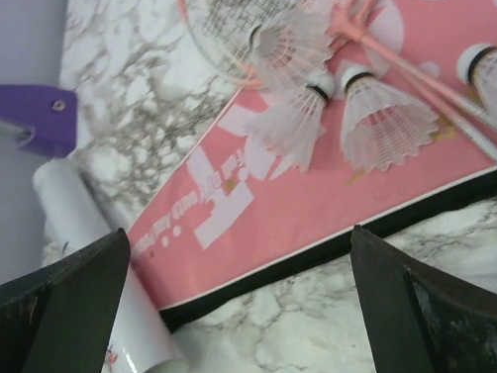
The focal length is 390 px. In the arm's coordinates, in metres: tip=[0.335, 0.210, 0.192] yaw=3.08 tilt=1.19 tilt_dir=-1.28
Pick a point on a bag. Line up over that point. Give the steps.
Bag: pixel (413, 55)
Where the gripper would land: (400, 247)
Gap right in the picture ≈ 0.021 m
Gap up in the picture ≈ 0.138 m
Picture right, in the arm's axes = (cos(yaw), sin(yaw)) = (cos(3.08), sin(3.08)) = (-0.998, 0.062)
Picture up, in the arm's axes = (-sin(yaw), cos(yaw)) = (-0.062, -0.998)
Move = gap right × picture right + gap up × picture up = 0.021 × (-0.998, 0.062) + 0.138 × (-0.062, -0.998) = (-0.030, -0.136) m
Goal = tip + move = (0.335, 0.210) + (-0.030, -0.136) = (0.305, 0.074) m
Length of the move = √((-0.030)² + (-0.136)²) = 0.139 m
Lined up before moving (within 0.02 m)? 0.139 ≥ 0.02, so no
